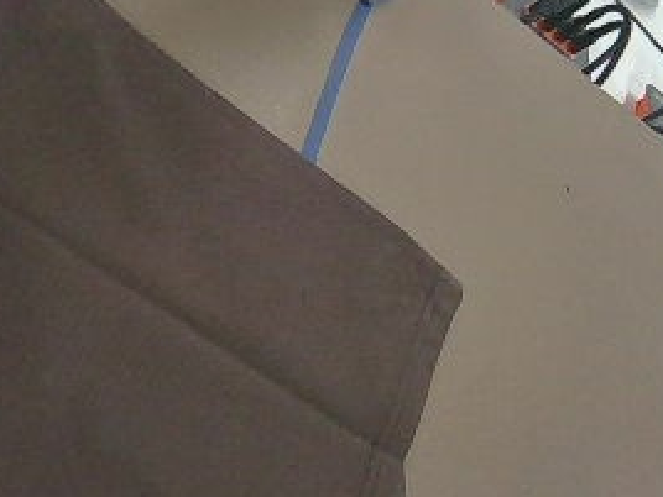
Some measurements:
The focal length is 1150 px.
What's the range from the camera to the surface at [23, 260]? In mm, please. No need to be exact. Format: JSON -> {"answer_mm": 480}
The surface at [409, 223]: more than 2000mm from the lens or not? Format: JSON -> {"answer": false}
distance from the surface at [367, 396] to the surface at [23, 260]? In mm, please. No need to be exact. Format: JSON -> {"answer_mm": 197}
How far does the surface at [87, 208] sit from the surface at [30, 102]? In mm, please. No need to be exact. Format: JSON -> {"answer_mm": 52}
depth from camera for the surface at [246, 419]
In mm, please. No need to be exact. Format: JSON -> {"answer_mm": 543}
